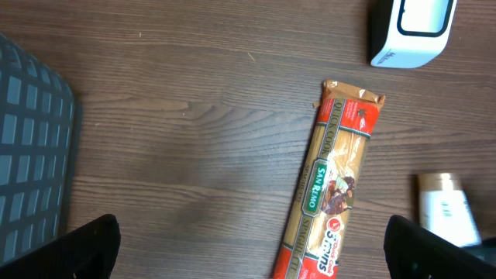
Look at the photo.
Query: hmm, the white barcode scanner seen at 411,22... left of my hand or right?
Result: Right
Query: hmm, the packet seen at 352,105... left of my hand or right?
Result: Right
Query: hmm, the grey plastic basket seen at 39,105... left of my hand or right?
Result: Left
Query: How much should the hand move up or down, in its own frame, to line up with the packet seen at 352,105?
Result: 4.0 centimeters down
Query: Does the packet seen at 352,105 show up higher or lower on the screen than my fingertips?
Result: Higher
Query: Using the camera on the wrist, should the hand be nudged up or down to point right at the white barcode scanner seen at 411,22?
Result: Up
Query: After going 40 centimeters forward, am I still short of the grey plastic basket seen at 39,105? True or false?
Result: False
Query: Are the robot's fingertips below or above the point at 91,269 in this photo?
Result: Above
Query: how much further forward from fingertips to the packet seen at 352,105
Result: 27.4 centimeters
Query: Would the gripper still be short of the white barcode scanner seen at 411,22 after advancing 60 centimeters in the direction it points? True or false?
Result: False
